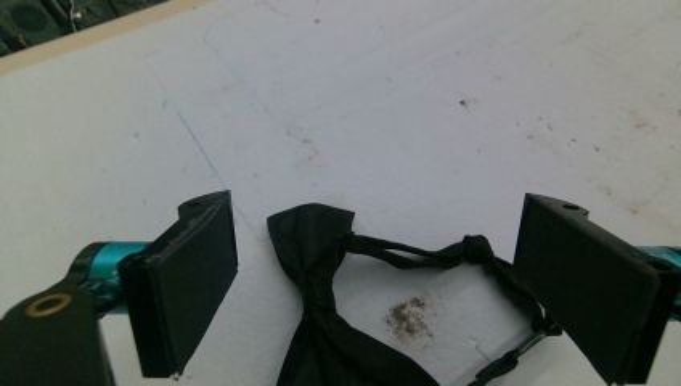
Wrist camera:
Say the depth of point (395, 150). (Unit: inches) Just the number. 8.9
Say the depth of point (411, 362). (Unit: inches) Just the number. 5.7
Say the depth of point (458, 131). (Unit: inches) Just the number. 9.2
